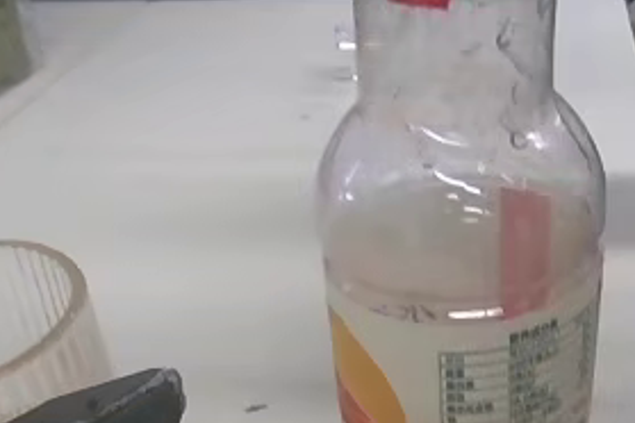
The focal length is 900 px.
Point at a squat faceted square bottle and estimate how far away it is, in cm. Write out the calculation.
Pixel: (463, 201)
Edges: (317, 212), (604, 212)
Span in the image = 604 - 317 = 287 px
Physical span: about 5.7 cm
Depth = focal length * physical span / span in the image = 900 * 5.7 / 287 = 17.9 cm
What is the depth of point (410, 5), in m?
0.154
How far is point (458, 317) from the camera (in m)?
0.171
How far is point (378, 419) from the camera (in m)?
0.185
